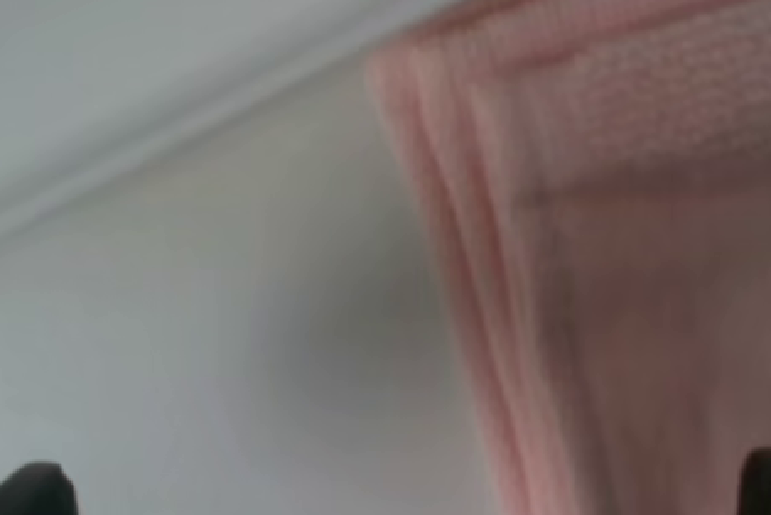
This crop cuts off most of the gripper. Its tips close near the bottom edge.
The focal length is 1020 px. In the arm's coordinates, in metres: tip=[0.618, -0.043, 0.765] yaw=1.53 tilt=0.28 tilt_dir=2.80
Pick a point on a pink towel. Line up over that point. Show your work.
Pink towel: pixel (646, 135)
Spot straight below the gripper: (374, 421)
Offset right in the picture: about 0.034 m
Offset up in the picture: about 0.042 m
Picture right, in the arm's axes = (cos(yaw), sin(yaw)) = (cos(1.53), sin(1.53)) = (0.041, 0.999)
Picture up, in the arm's axes = (-sin(yaw), cos(yaw)) = (-0.999, 0.041)
Move = offset right * picture right + offset up * picture up = 0.034 * (0.041, 0.999) + 0.042 * (-0.999, 0.041) = (-0.041, 0.036) m
Target = tip + move = (0.618, -0.043) + (-0.041, 0.036) = (0.577, -0.007) m
Distance to move = sqrt((-0.041)^2 + 0.036^2) = 0.055 m
Lined up to begin with (within 0.02 m)? 0.055 >= 0.02, so no
